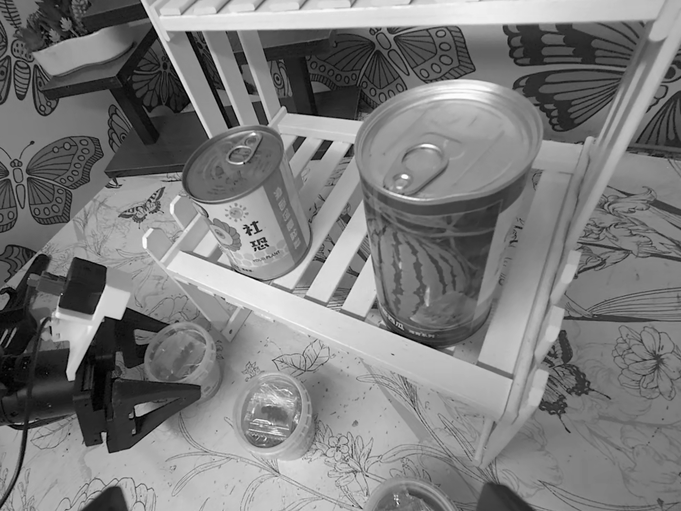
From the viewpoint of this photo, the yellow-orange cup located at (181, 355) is thirty-eight centimetres away.
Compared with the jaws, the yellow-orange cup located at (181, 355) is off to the left.
